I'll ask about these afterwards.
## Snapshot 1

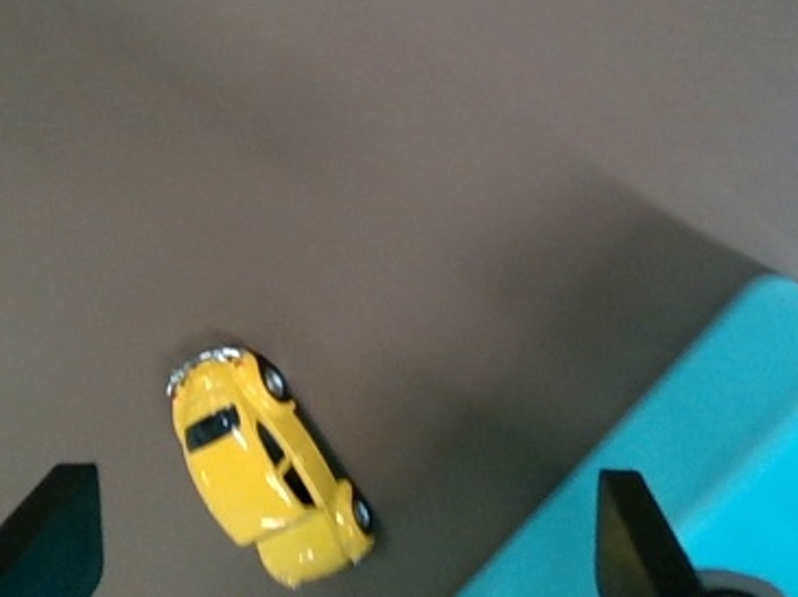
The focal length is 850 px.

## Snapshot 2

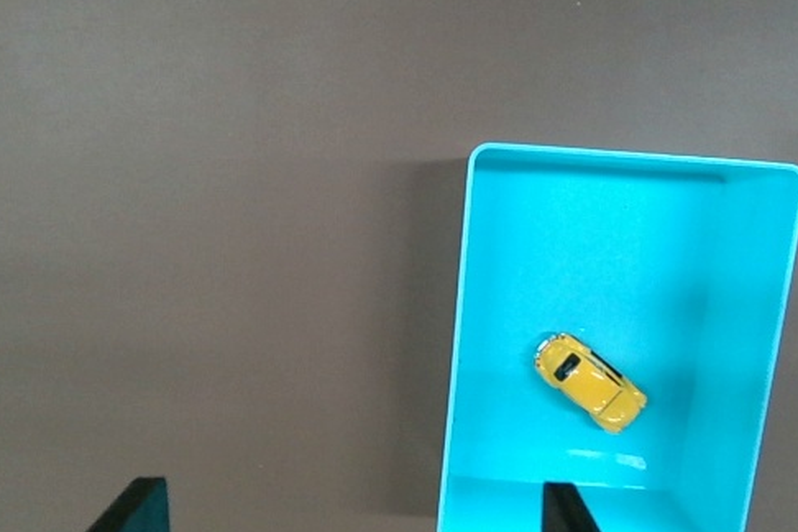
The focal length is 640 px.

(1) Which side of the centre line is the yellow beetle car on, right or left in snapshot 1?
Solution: left
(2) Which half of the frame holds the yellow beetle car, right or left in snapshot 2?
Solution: right
